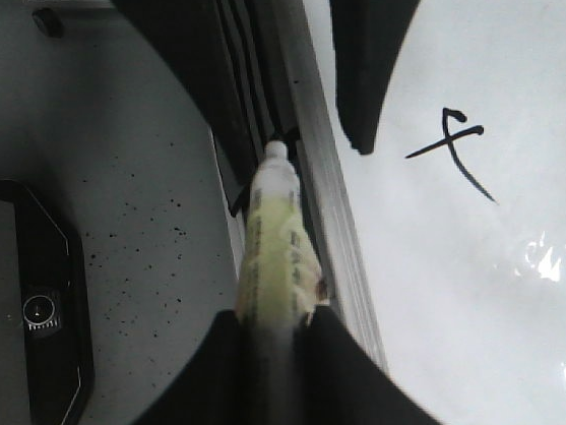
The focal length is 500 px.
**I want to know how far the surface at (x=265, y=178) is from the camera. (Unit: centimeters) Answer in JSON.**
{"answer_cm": 15.2}

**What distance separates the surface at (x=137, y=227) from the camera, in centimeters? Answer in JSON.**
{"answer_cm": 107.8}

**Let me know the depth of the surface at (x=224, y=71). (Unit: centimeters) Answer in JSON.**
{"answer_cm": 11.9}

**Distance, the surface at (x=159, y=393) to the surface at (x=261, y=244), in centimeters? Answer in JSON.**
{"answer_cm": 96.0}

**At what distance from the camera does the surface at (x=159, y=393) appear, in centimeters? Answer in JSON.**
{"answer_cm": 98.9}

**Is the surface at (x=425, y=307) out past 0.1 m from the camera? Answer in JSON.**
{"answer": true}

